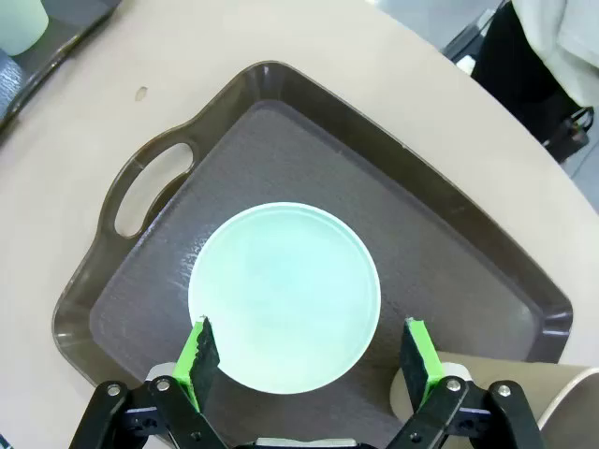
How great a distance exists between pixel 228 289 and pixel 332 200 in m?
0.112

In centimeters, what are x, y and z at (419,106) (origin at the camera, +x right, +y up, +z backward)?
(10.8, 11.8, -29.0)

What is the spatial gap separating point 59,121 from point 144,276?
172 mm

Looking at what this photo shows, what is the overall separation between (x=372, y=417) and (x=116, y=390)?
214mm

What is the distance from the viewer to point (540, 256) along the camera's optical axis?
284 millimetres

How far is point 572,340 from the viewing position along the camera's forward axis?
27.6 cm

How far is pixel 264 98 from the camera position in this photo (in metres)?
0.267

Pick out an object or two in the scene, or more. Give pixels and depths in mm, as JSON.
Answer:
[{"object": "mint green bowl", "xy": [285, 295], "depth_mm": 197}]

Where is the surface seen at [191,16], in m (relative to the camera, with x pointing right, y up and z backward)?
(-0.111, 0.214, -0.276)

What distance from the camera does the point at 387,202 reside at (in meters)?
0.266

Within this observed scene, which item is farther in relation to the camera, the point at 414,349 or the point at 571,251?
the point at 571,251

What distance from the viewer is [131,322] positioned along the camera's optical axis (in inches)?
8.89

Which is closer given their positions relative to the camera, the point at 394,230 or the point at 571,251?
the point at 394,230

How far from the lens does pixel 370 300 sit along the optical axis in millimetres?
195

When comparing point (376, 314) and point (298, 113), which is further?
point (298, 113)

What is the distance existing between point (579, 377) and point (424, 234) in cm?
17.8

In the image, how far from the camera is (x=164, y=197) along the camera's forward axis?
0.244 m

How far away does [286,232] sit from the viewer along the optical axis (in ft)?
0.660
